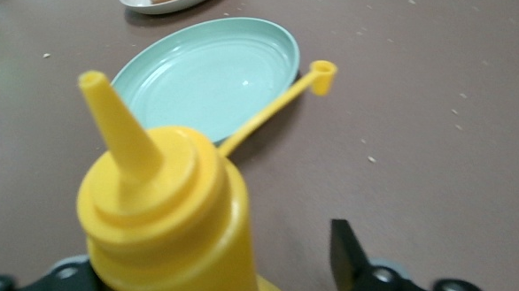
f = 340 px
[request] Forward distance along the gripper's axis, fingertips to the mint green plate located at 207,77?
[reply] approximately 0.208 metres
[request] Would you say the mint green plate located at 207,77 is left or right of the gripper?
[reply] left
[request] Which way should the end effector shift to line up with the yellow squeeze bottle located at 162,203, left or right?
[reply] left
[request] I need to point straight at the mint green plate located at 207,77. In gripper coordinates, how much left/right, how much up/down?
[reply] 0.044 metres to the left, 0.063 metres up
